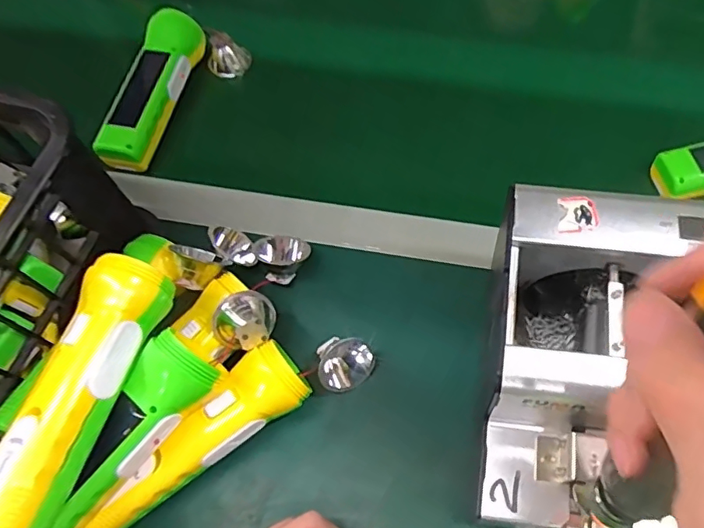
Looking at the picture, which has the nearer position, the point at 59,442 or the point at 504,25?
the point at 59,442

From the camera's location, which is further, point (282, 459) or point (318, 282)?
point (318, 282)

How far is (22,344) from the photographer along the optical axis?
0.385 m

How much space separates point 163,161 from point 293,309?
0.760 ft

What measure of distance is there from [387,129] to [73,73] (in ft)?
1.633

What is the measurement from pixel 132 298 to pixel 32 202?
78 mm

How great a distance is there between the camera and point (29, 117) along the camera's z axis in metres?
0.435

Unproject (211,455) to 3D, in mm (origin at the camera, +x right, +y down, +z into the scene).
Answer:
(-92, 131, 367)

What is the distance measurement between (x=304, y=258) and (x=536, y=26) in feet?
1.825

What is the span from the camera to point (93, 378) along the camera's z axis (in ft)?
1.083

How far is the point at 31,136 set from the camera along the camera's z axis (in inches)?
17.34

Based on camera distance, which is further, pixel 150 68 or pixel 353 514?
pixel 150 68

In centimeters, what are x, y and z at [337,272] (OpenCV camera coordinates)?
(-0.9, 1.0, 46.0)

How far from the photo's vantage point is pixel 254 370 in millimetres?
376

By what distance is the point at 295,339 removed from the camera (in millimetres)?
419

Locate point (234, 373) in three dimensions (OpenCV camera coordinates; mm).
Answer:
(-78, 78, 379)

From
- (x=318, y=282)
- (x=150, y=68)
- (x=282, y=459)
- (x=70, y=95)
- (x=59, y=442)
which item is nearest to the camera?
(x=59, y=442)

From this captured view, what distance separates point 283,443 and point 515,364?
0.667 ft

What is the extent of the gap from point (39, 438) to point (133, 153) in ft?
0.923

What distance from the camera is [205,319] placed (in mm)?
401

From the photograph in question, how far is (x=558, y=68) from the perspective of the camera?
79.8 centimetres

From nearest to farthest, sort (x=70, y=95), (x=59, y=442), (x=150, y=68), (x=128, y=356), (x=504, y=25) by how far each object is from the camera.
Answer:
1. (x=59, y=442)
2. (x=128, y=356)
3. (x=150, y=68)
4. (x=504, y=25)
5. (x=70, y=95)

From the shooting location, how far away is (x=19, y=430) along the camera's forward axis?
31.7 centimetres
